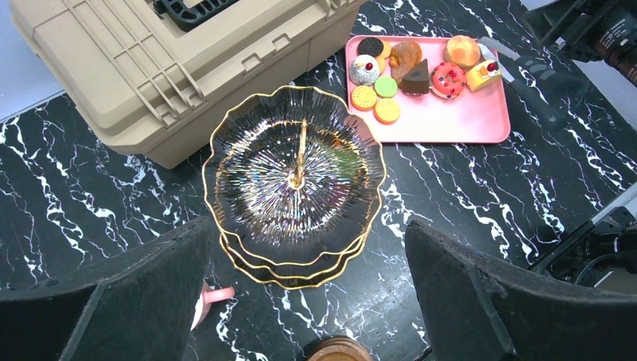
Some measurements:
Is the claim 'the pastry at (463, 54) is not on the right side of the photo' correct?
no
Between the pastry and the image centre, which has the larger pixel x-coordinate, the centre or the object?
the object
